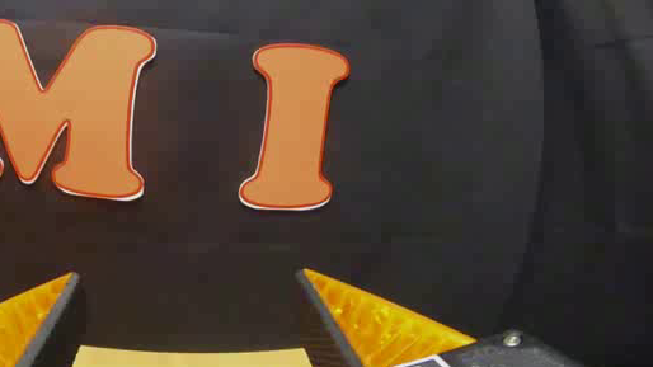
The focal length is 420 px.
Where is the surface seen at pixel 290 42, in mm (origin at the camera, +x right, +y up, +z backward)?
(-52, 264, -643)

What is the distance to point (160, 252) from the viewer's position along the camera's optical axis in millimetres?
635

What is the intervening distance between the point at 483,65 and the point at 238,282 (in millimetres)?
686

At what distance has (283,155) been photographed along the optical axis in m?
0.673

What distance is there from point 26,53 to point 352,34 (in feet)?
1.851

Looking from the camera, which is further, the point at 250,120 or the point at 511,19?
the point at 511,19

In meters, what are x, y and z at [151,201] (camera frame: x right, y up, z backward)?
(-0.274, -0.039, -0.609)

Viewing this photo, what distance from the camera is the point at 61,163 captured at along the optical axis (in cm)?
54.0

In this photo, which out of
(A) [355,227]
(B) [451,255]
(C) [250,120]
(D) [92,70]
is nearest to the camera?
(D) [92,70]

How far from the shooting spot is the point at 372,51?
702mm

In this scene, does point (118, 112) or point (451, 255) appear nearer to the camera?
point (118, 112)

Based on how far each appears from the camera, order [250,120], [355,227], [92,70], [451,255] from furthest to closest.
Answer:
[451,255]
[355,227]
[250,120]
[92,70]

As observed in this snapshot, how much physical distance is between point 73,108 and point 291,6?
1.362 ft

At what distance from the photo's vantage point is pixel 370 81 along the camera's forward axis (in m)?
0.709

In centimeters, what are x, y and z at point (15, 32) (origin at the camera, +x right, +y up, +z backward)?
(-48.2, 26.1, -46.1)

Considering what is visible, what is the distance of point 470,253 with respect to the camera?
0.882m

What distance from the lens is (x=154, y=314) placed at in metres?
0.658

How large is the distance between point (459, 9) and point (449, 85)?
7.41 inches

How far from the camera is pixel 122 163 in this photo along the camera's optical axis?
57.5 centimetres

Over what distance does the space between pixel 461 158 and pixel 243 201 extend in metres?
0.453

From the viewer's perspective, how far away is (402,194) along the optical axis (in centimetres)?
77.9

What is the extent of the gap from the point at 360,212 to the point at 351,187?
59mm

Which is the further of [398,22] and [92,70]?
[398,22]
